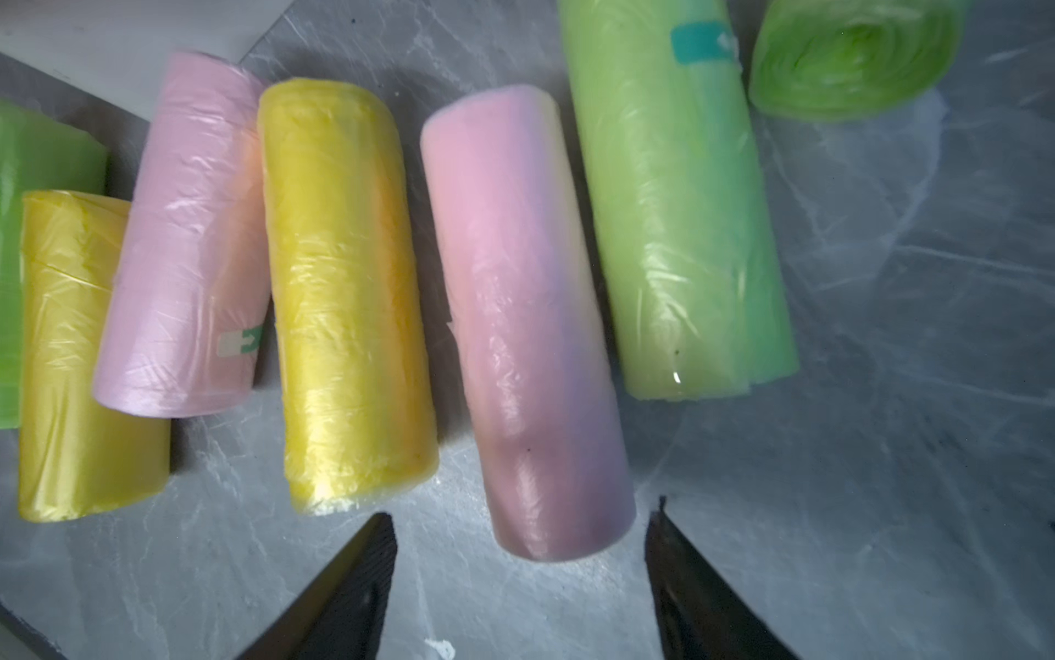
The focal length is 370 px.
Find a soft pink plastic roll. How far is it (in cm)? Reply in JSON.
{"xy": [540, 392], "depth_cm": 10.4}
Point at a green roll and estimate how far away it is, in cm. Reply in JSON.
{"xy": [690, 267], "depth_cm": 9.6}
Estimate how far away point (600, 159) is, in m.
0.104
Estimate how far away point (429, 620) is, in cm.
15.9
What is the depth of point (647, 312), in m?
0.099
